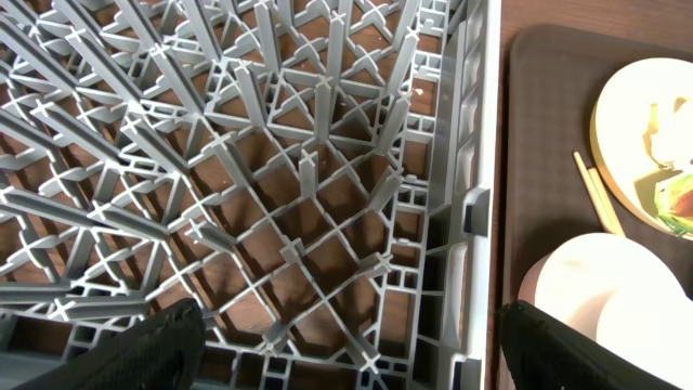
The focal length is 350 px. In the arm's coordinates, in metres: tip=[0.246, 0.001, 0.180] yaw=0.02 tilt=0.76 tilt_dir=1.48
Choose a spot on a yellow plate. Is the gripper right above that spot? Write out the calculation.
Yellow plate: pixel (653, 81)
Going straight down, the gripper lands at: (321, 308)
Gap right in the picture ~ 0.320 m
Gap up in the picture ~ 0.214 m
Picture right, in the arm's axes = (cos(yaw), sin(yaw)) = (cos(0.02), sin(0.02)) = (1.000, 0.020)
Picture up, in the arm's axes = (-sin(yaw), cos(yaw)) = (-0.020, 1.000)
Move = gap right * picture right + gap up * picture up = 0.320 * (1.000, 0.020) + 0.214 * (-0.020, 1.000) = (0.316, 0.220) m
Target = tip + move = (0.246, 0.001) + (0.316, 0.220) = (0.562, 0.221) m
Length of the move = sqrt(0.316**2 + 0.220**2) = 0.385 m
Lined up (within 0.02 m)? 0.385 >= 0.02, so no
